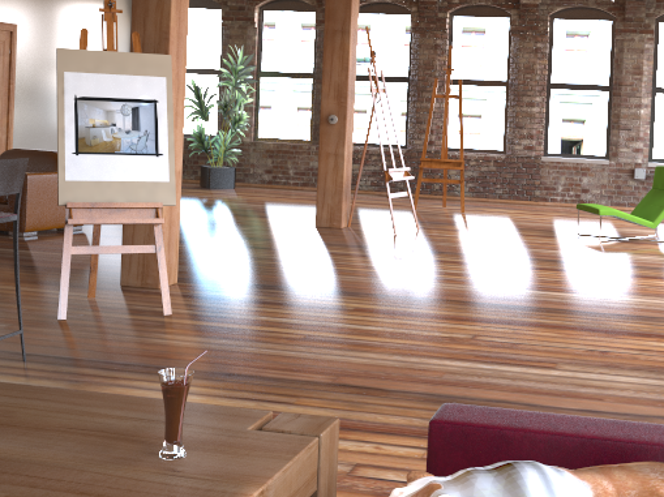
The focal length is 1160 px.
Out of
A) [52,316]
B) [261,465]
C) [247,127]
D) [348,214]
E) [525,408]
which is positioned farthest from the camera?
[247,127]

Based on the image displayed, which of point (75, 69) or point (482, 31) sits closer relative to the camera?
point (75, 69)

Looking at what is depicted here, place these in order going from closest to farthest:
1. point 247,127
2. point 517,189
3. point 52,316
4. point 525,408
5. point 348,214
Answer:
1. point 525,408
2. point 52,316
3. point 348,214
4. point 517,189
5. point 247,127

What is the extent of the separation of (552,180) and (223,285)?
898 cm

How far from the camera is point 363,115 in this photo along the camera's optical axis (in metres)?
17.1

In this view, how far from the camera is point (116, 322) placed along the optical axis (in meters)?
6.79

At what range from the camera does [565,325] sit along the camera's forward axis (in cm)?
717

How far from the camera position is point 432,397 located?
17.4 feet

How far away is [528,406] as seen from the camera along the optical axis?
17.1 ft

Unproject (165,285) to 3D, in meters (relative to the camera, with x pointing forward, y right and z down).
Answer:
(7.08, -0.99, 0.21)

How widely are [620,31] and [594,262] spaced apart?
6.58 m

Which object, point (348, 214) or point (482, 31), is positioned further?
point (482, 31)

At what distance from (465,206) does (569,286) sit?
6.77 m

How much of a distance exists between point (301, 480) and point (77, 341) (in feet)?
12.8

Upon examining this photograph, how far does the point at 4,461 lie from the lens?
247cm

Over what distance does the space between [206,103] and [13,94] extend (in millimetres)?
3000

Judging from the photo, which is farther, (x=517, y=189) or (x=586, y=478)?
(x=517, y=189)

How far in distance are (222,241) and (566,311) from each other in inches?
157

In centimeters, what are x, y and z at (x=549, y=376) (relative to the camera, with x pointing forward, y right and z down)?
(579, 109, 64)

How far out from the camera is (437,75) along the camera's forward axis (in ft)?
54.4

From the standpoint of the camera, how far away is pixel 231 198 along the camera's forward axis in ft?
50.0

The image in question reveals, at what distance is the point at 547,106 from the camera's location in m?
16.3

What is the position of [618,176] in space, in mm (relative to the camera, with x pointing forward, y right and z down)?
(15986, 4030, -996)
